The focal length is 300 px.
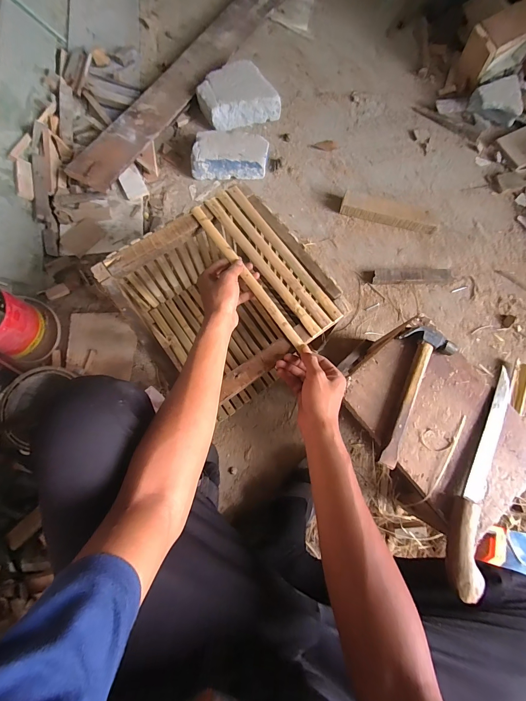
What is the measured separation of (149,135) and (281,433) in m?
0.89

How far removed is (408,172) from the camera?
0.90 m

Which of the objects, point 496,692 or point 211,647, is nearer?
point 211,647

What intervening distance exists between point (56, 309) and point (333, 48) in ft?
4.04

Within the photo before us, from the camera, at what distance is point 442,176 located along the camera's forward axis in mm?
898

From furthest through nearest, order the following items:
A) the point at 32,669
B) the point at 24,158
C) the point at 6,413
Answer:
the point at 24,158
the point at 6,413
the point at 32,669

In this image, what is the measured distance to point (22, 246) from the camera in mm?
743

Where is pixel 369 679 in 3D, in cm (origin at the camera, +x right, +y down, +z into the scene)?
(10.0, 30.9, 28.3)

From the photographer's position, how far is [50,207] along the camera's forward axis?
31.51 inches

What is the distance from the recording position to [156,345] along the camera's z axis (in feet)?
1.58

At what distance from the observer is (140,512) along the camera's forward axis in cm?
28.6

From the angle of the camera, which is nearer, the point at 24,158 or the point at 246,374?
the point at 246,374

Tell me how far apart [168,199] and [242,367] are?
0.63m

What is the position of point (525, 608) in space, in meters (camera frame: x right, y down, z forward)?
(0.381, 0.375, 0.437)

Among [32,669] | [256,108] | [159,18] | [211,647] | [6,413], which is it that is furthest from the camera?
[159,18]

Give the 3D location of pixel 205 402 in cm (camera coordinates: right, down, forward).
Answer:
(-7.5, 6.7, 38.9)

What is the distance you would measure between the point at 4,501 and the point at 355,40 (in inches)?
65.26

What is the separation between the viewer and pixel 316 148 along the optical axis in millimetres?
914

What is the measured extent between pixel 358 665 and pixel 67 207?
106.8 centimetres

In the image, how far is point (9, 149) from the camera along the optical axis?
76.2 cm

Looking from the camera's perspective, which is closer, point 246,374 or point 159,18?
point 246,374

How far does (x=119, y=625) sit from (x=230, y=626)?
17.9 cm

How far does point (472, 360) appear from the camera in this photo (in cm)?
76.3
